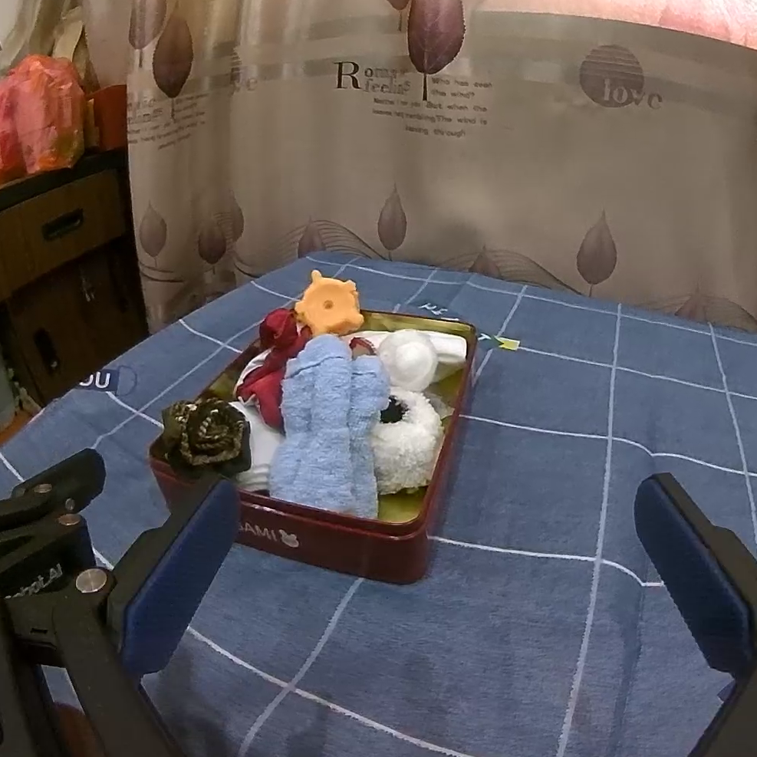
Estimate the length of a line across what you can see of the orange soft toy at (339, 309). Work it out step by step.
Physical span ≈ 5.0 cm
Opposite edges: (301, 298), (363, 317)
Span in pixels = √((363 − 301)² + (317 − 298)²) = 65 px
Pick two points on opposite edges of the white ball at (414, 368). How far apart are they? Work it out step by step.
Physical span ≈ 4.6 cm
Opposite edges: (397, 331), (424, 390)
Span in pixels = √((424 − 397)² + (390 − 331)²) = 65 px
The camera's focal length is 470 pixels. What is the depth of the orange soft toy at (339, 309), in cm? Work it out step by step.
Depth = focal length × physical span / span in pixels = 470 × 5.0 / 65 = 36.2 cm
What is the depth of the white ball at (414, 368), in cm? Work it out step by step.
Depth = focal length × physical span / span in pixels = 470 × 4.6 / 65 = 33.3 cm
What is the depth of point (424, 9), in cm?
47.6
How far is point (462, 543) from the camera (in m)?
0.26
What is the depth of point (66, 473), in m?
0.12
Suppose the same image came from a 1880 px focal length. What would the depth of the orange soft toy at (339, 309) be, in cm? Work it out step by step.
Depth = focal length × physical span / span in pixels = 1880 × 5.0 / 65 = 144.6 cm
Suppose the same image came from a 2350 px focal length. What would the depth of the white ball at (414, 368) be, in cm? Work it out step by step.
Depth = focal length × physical span / span in pixels = 2350 × 4.6 / 65 = 166.3 cm
